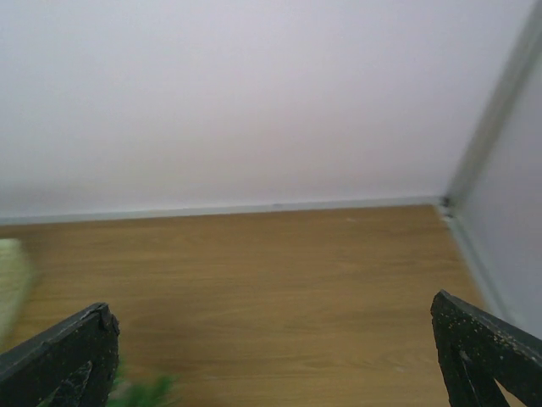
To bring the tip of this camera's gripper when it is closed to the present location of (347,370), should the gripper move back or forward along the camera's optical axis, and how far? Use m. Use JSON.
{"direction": "forward", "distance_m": 0.368}

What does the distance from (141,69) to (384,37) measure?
35.3cm

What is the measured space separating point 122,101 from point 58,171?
0.750ft

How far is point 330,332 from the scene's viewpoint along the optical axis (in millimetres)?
501

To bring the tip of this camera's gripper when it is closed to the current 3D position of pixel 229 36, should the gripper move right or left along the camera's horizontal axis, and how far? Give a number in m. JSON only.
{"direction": "left", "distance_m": 0.060}

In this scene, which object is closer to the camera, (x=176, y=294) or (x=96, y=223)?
(x=176, y=294)

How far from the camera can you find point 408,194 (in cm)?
70.2

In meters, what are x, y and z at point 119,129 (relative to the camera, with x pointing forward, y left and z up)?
(0.568, 0.263, 0.130)

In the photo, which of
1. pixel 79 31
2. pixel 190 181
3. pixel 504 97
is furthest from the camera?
pixel 190 181

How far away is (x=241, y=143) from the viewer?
595mm

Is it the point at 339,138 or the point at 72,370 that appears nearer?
the point at 72,370

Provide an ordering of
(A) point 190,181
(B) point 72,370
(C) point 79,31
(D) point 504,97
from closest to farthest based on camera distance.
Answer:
1. (B) point 72,370
2. (C) point 79,31
3. (D) point 504,97
4. (A) point 190,181

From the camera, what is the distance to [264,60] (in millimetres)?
482

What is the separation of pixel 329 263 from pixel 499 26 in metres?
0.43

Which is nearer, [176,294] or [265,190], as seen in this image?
[176,294]

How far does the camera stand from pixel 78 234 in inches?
25.97

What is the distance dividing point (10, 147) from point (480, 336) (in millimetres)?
745

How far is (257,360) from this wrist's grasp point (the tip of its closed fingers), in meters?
0.43

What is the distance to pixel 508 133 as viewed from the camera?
53.1 cm

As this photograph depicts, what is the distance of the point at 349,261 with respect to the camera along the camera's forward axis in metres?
0.59

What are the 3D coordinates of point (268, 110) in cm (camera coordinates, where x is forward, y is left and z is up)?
(54.6, 0.7, 15.5)

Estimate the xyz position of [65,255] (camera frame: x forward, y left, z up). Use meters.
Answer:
(0.624, 0.393, -0.096)

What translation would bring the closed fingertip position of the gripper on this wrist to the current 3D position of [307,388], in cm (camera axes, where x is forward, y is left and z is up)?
(35.4, -4.8, -21.8)

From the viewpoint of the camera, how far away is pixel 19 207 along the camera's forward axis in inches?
27.95

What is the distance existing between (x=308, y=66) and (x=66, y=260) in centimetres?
55.3

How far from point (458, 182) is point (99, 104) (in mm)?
680

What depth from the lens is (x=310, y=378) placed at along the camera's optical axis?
1.505ft
